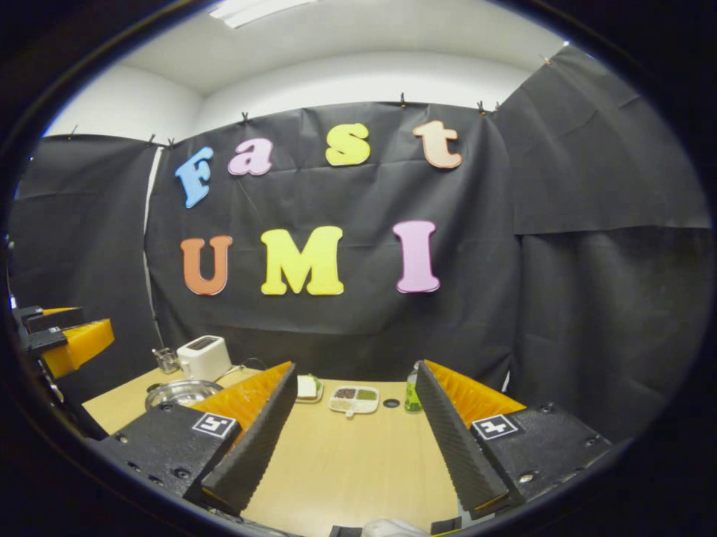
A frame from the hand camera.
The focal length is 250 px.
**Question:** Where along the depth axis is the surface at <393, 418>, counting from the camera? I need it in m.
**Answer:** About 0.582 m from the camera.

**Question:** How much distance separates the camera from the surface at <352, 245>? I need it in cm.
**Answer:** I'd say 98.0 cm.

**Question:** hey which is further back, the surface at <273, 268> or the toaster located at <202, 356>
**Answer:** The surface at <273, 268> is further away.

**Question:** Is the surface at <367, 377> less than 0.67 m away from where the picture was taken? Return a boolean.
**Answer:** false

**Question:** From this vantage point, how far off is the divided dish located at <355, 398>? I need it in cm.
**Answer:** 69.1 cm, roughly.

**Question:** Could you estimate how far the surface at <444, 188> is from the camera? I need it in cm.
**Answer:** About 89.7 cm.

